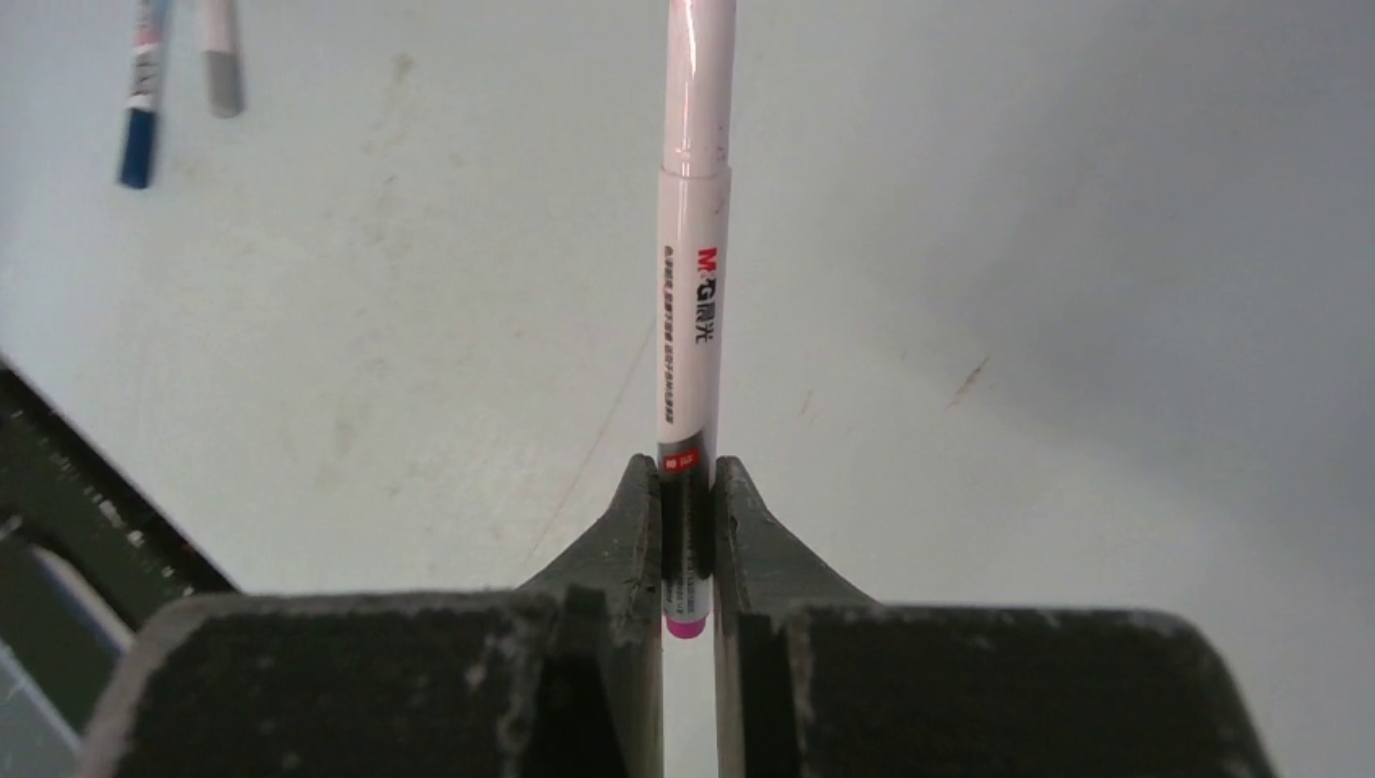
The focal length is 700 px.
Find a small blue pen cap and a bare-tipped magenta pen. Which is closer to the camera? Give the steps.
Small blue pen cap: at (135, 169), depth ≈ 36.7 cm
Bare-tipped magenta pen: at (694, 174), depth ≈ 9.1 cm
Comparison: 9.1 < 36.7
Answer: bare-tipped magenta pen
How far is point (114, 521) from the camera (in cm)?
37.9
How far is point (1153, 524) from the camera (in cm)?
21.7
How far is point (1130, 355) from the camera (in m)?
0.22
